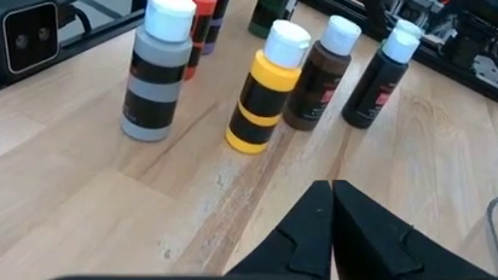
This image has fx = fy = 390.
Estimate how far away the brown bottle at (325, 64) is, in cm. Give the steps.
True size ~ 9.9 cm
Edges: (294, 127), (347, 21)
Apparent size = sqrt((347 - 294)**2 + (127 - 21)**2) = 119 px
Depth = focal length * true size / apparent size = 390 * 9.9 / 119 = 32.4 cm
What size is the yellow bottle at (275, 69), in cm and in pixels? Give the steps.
True size ~ 10.1 cm
Edges: (243, 152), (293, 24)
Apparent size = sqrt((293 - 243)**2 + (152 - 24)**2) = 137 px
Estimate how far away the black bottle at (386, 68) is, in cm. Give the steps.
True size ~ 9.8 cm
Edges: (351, 123), (409, 34)
Apparent size = sqrt((409 - 351)**2 + (123 - 34)**2) = 106 px
Depth = focal length * true size / apparent size = 390 * 9.8 / 106 = 36.1 cm
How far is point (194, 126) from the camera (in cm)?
30.0
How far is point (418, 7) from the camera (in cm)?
215.8
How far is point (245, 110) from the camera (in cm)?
27.8
